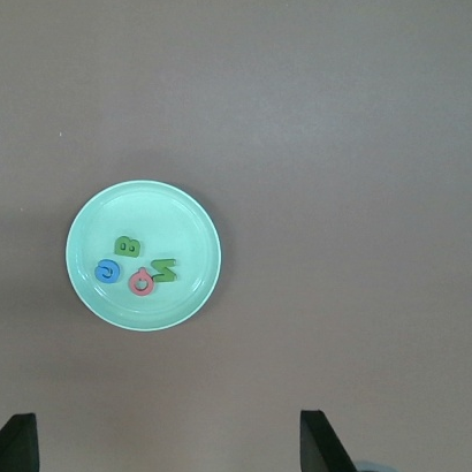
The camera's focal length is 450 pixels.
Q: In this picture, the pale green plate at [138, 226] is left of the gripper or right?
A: Left
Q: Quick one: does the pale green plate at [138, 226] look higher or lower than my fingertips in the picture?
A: Higher
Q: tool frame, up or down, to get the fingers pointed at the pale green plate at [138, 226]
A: Up
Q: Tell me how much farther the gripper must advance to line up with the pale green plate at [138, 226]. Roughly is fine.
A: 43 cm
